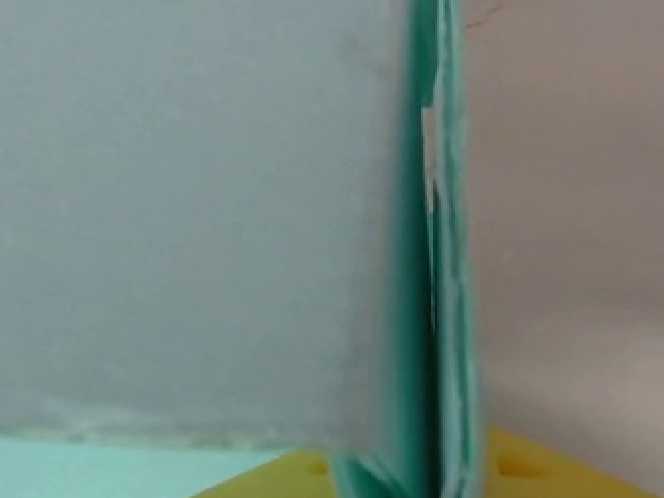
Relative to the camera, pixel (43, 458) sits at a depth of 14.6 centimetres.
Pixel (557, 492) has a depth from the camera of 7.5 centimetres.
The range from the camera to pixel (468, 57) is 19.7 centimetres.
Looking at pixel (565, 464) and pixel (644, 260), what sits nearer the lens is pixel (565, 464).
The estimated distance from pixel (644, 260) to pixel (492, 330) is 3.9 centimetres.
